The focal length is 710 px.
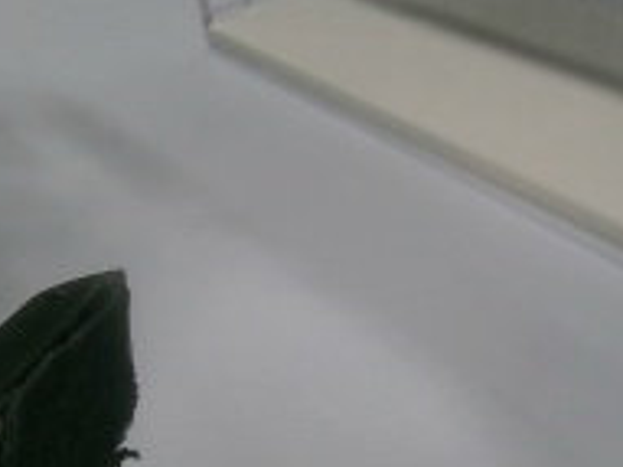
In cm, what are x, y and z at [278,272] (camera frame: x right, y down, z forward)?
(-1.2, 1.5, 26.3)

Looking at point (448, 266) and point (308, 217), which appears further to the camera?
point (308, 217)

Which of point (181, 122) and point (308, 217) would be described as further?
point (181, 122)

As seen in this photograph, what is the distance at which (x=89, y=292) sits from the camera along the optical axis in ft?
0.28

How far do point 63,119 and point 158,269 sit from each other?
13.3 cm

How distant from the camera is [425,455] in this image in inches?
7.83

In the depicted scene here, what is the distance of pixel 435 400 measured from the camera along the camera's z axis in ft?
0.70

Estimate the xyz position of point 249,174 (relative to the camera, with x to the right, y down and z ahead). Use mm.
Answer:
(-27, -25, 312)

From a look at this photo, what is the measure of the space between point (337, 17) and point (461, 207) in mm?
160

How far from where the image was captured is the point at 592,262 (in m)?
0.26

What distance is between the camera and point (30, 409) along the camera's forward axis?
67 mm

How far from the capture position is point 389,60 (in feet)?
1.16

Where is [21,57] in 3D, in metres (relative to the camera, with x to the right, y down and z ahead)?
(-0.167, -0.101, 0.419)

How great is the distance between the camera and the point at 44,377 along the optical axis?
70 mm

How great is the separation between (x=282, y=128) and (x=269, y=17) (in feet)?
0.31

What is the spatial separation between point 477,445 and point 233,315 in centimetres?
9.5

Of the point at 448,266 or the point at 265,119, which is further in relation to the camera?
the point at 265,119

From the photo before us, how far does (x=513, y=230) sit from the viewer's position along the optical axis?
0.27 m

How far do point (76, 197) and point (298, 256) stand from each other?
0.351ft

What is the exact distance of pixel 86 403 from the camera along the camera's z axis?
78 mm

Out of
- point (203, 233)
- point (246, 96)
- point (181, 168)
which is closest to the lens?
point (203, 233)

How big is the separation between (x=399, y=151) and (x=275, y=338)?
0.12 m

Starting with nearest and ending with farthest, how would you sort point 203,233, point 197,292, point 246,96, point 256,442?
point 256,442 → point 197,292 → point 203,233 → point 246,96
